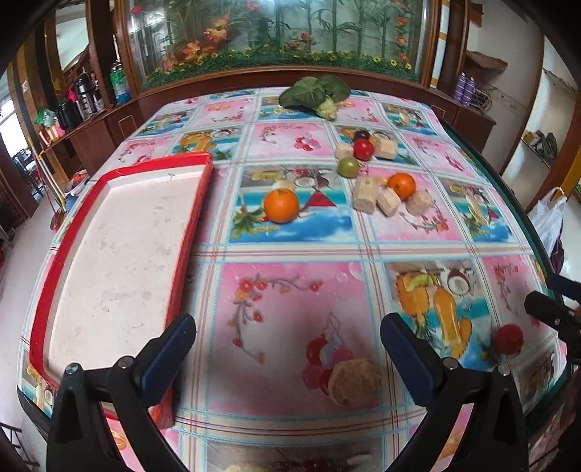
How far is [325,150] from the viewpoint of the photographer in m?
0.30

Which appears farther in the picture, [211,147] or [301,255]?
[211,147]

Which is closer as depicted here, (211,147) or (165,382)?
(165,382)

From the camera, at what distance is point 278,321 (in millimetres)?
163

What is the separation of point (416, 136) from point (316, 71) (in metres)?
0.90

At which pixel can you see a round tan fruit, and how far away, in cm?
[354,381], 11.2 cm

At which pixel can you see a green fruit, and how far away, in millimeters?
[349,167], 246 millimeters

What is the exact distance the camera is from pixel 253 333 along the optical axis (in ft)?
0.52

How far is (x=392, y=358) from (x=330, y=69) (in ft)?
4.31

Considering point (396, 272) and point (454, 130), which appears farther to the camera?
point (454, 130)

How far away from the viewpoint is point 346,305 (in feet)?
0.56

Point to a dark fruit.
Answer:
(361, 135)

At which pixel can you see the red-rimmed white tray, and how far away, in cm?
(120,254), 19.6 cm

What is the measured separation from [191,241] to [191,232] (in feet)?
0.03

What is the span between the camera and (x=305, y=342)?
0.502 feet

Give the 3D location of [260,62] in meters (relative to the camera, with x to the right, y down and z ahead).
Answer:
(-0.150, -1.032, 0.897)

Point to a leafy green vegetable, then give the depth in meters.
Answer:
[316, 95], 0.344 meters

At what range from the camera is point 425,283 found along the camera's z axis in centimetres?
17.8

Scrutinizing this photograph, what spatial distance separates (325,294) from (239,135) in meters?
0.30

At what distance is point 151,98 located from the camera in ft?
3.03

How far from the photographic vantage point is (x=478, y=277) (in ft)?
0.58

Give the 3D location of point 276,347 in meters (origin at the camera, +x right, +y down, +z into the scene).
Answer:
(-0.008, 0.071, 0.151)
